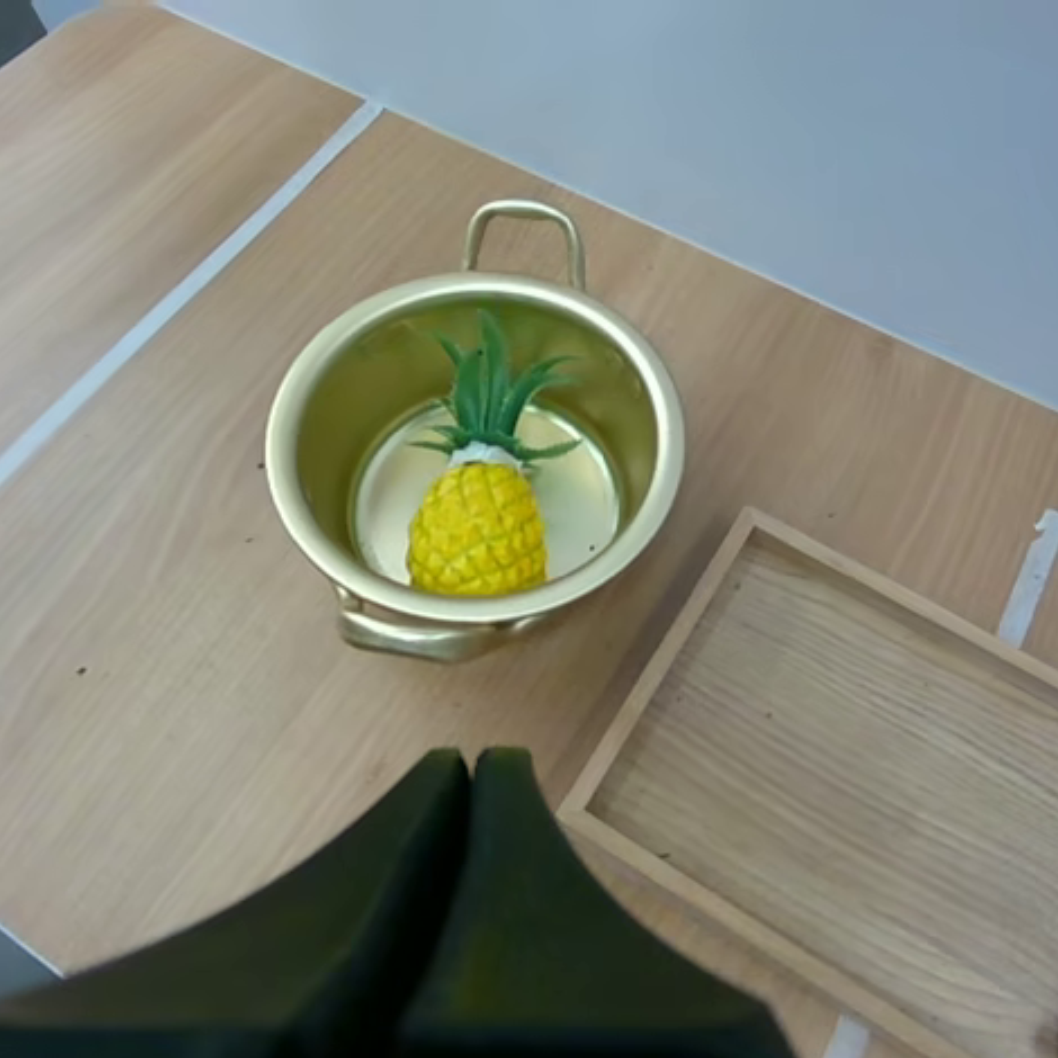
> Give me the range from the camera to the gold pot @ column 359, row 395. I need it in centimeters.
Roughly 38.8 centimeters
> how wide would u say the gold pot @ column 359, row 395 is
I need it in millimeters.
Roughly 164 millimeters
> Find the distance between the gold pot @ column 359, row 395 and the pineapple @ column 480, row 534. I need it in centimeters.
Roughly 9.9 centimeters
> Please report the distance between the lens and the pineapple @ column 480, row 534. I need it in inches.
Roughly 13.4 inches
